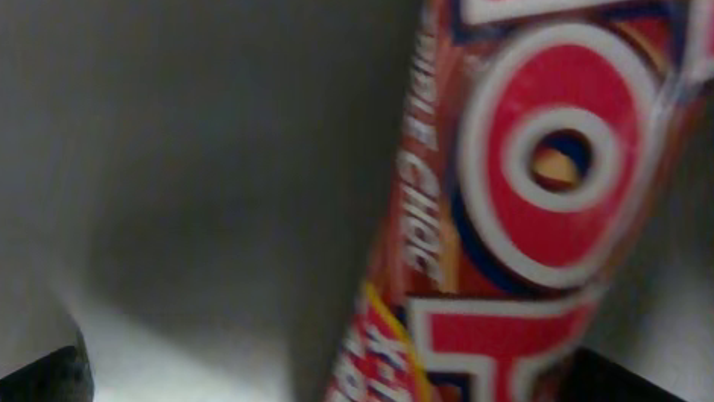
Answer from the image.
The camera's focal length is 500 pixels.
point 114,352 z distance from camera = 9cm
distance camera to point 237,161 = 8cm
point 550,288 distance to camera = 7cm
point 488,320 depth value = 7cm
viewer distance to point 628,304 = 10cm
